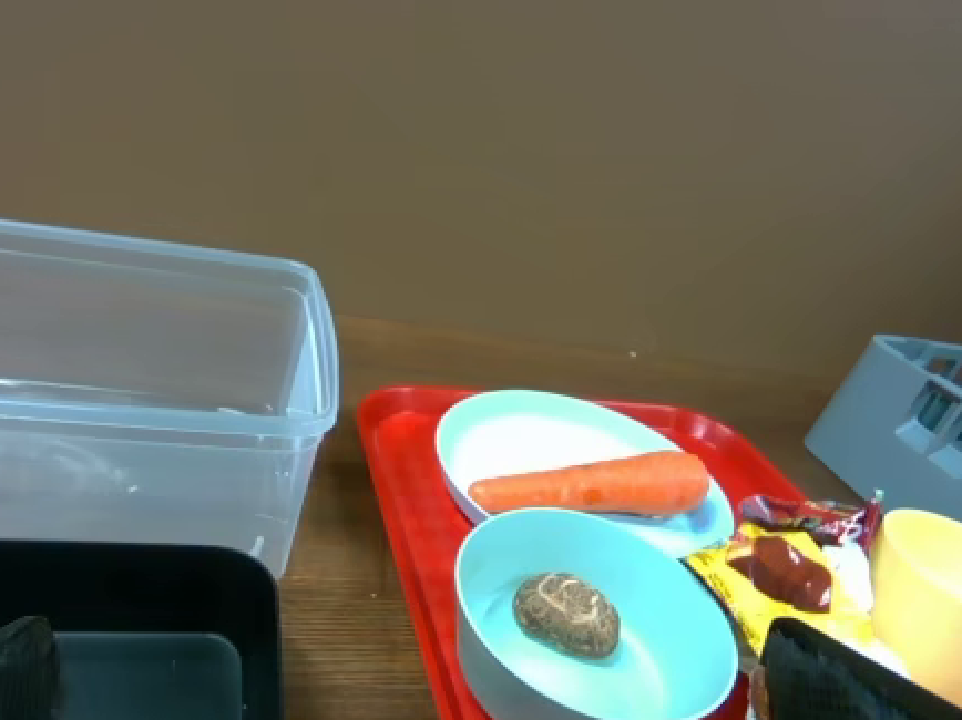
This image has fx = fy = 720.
Prompt: how do i move the hand so it points straight at the light blue bowl near x=588, y=690, left/right and up/down
(1) right 7.6 centimetres and down 17.9 centimetres
(2) left 7.6 centimetres and up 17.9 centimetres
(3) right 7.6 centimetres and up 17.9 centimetres
(4) left 7.6 centimetres and down 17.9 centimetres
Response: 1

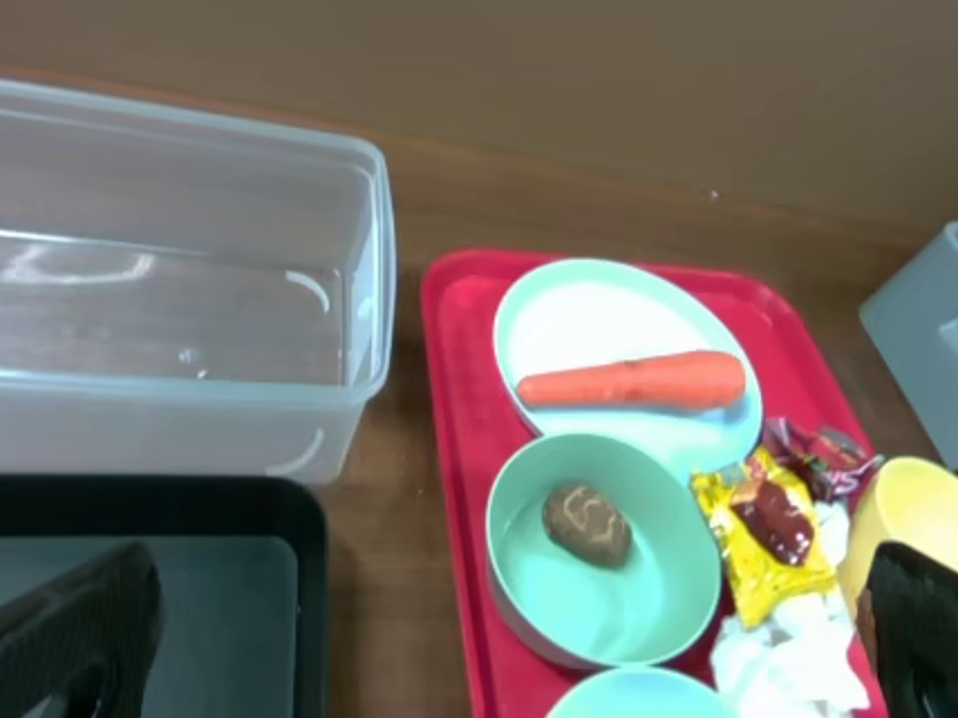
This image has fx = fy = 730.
Prompt: how do i move the hand so it points straight at the yellow wrapper, left/right and up/down
(1) right 11.8 centimetres and up 18.6 centimetres
(2) right 11.8 centimetres and down 18.6 centimetres
(3) left 11.8 centimetres and down 18.6 centimetres
(4) left 11.8 centimetres and up 18.6 centimetres
Response: 2

